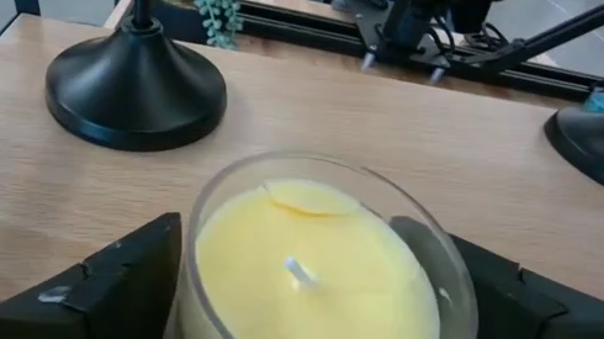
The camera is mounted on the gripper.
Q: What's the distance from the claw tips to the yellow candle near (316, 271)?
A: 0.03m
